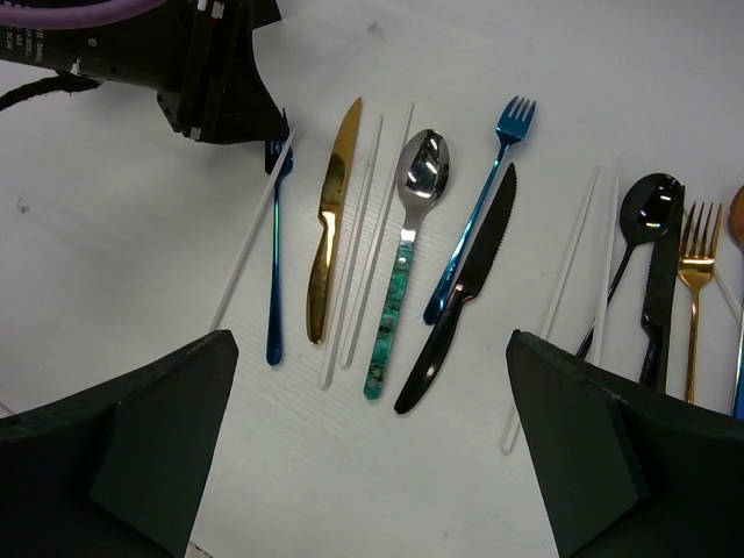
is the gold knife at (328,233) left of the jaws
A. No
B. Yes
B
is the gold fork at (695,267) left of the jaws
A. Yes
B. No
B
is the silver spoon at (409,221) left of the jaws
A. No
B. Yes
A
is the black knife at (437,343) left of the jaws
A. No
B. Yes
A
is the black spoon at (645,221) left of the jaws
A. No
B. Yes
A
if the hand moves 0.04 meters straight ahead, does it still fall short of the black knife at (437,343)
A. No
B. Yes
B
